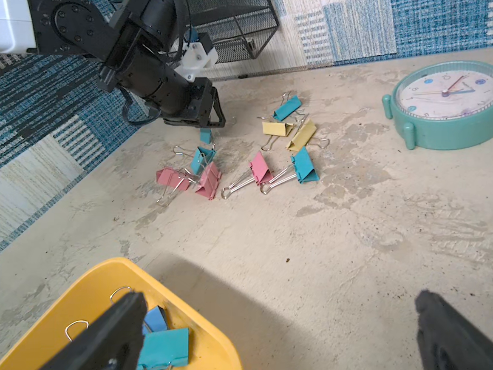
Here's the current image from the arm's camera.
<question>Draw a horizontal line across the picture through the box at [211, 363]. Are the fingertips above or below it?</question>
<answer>The fingertips appear above the box at [211, 363] in the picture.</answer>
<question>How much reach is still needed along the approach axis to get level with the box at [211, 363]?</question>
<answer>84 millimeters more.</answer>
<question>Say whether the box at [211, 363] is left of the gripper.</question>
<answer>yes</answer>
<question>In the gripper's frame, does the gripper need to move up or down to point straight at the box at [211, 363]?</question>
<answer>It's down.</answer>
